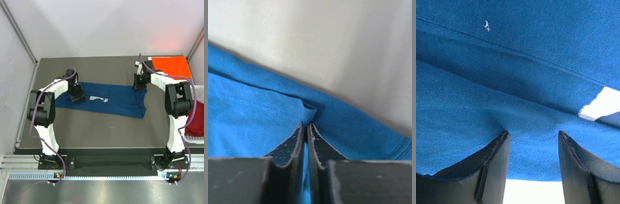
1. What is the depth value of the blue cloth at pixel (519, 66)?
Somewhere near 115 millimeters.
